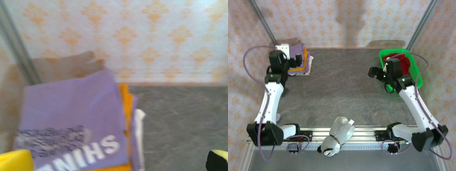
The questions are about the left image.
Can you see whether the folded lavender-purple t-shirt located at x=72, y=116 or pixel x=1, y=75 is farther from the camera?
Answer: pixel x=1, y=75
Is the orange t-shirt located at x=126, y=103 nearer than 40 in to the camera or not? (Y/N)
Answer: Y
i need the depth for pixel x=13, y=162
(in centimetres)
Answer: 7.9
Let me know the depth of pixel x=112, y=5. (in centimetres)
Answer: 41.3
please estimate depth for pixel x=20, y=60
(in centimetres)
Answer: 49.9
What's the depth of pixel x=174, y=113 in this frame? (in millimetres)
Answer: 480
